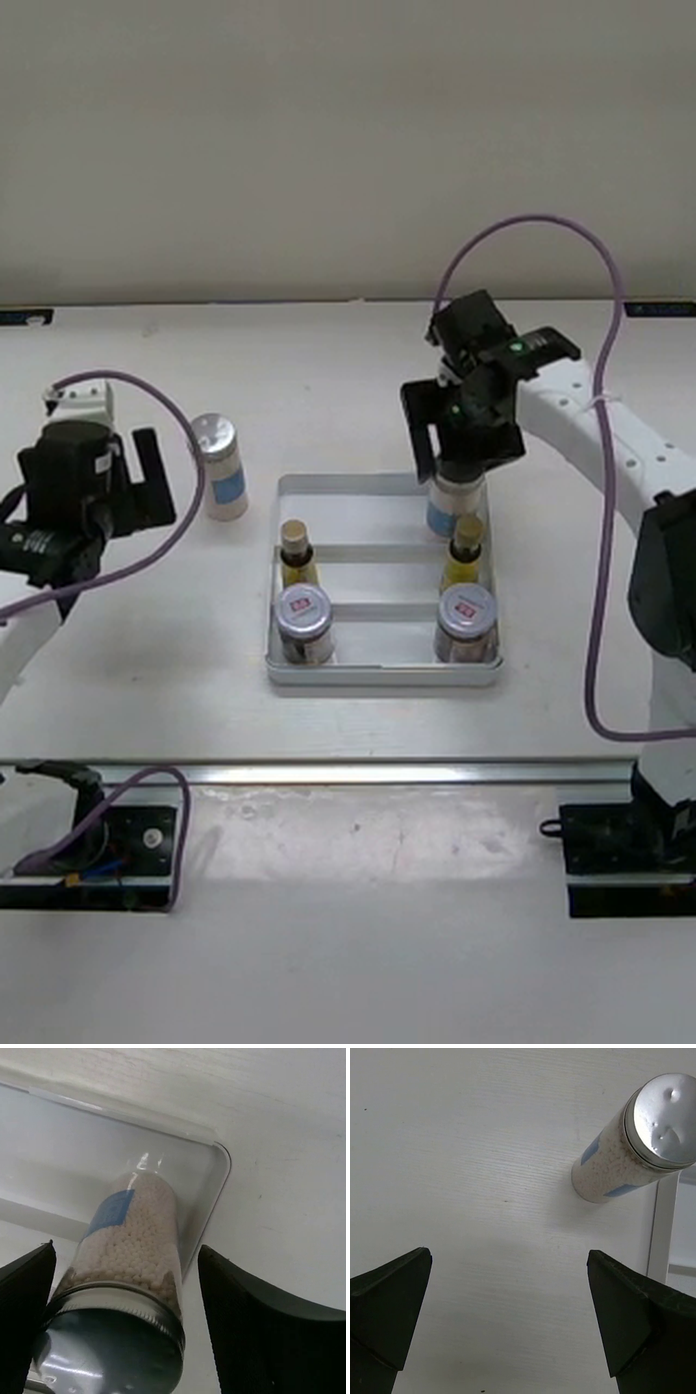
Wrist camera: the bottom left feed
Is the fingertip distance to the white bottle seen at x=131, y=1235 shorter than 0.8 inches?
Yes.

